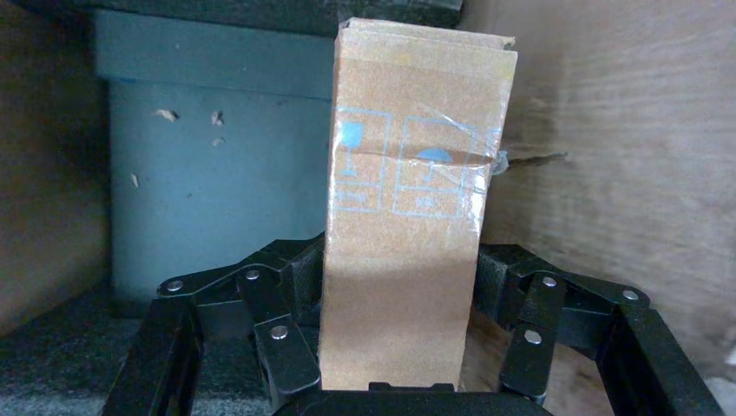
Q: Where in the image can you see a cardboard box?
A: [408, 250]
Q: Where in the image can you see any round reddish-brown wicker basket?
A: not in frame
